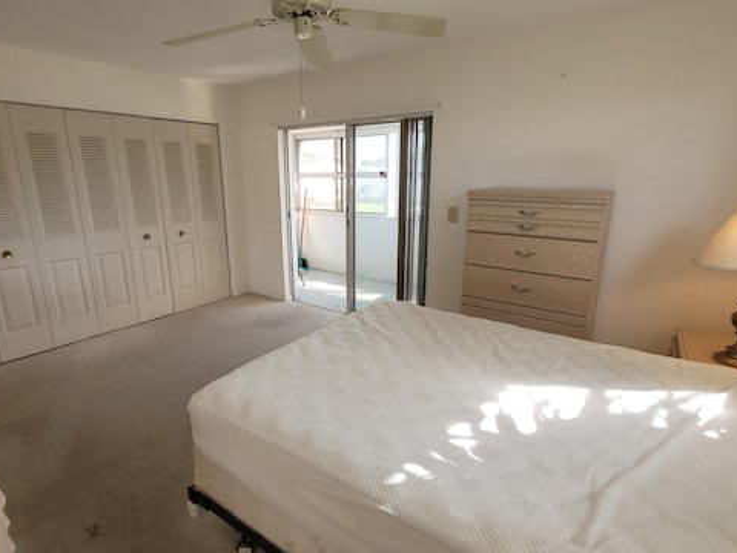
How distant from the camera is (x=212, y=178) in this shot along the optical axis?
424 centimetres

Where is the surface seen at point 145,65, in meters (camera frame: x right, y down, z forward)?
(-1.92, -1.81, 3.30)

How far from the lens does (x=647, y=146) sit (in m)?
2.46

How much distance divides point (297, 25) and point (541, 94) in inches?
69.1

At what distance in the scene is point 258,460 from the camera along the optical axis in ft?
4.04

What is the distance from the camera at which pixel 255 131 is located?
4.27m

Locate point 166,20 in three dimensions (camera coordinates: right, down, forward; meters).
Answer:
(-1.23, -1.55, 2.34)

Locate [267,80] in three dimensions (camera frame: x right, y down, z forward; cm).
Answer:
(-104, -201, 401)

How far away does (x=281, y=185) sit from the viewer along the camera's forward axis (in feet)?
14.0

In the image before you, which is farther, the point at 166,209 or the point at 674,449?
the point at 166,209

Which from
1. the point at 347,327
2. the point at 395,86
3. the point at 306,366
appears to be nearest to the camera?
the point at 306,366

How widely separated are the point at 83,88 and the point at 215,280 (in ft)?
7.10

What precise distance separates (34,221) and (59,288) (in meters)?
0.57

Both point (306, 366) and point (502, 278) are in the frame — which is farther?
point (502, 278)

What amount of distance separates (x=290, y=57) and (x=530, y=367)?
2926 millimetres

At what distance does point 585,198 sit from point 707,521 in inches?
70.9

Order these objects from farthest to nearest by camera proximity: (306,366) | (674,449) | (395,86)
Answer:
(395,86) > (306,366) > (674,449)

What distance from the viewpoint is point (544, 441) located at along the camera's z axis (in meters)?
1.20

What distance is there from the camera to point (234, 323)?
389 cm

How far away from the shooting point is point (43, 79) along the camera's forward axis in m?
2.93

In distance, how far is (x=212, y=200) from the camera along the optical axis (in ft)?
14.0

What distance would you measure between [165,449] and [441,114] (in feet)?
9.67

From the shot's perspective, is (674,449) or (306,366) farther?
(306,366)
